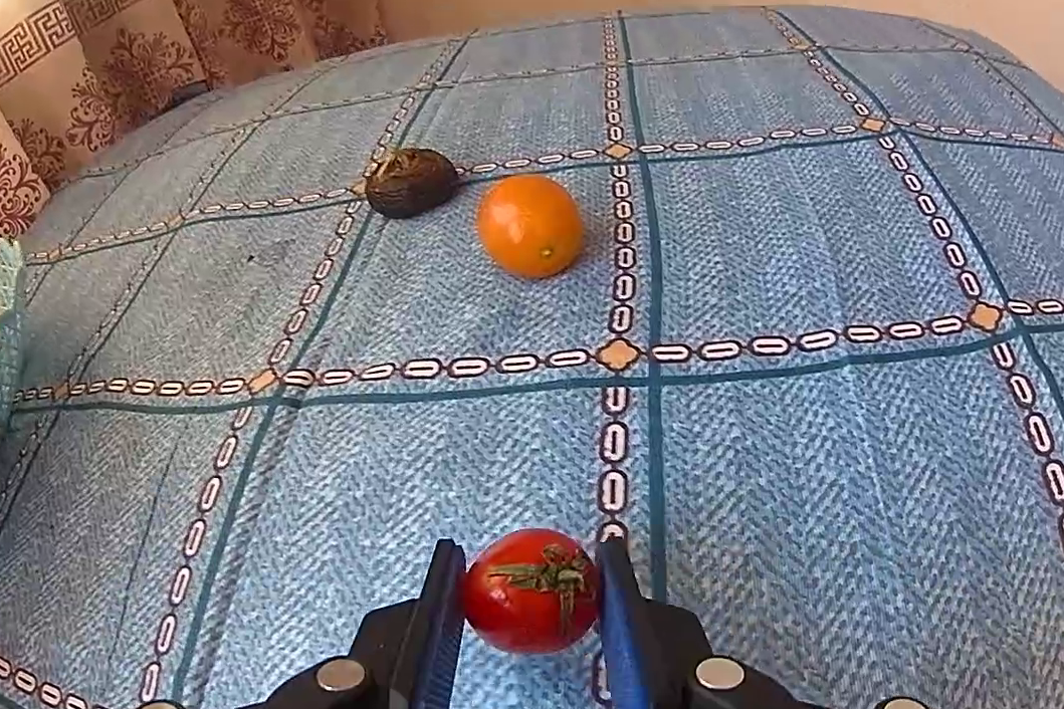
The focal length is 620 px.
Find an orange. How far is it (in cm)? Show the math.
Pixel: (526, 224)
Edges: (481, 242), (577, 210)
Span in the image = sqrt((577 - 481)**2 + (242 - 210)**2) = 101 px
Physical span ~ 3.5 cm
Depth = focal length * physical span / span in the image = 620 * 3.5 / 101 = 21.5 cm
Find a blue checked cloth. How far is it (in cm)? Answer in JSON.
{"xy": [912, 392], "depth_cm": 15.5}
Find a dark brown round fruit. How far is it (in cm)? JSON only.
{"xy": [410, 183], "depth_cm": 25.3}
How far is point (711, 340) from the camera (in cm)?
18.6
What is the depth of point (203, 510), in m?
0.177
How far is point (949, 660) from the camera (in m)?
0.108
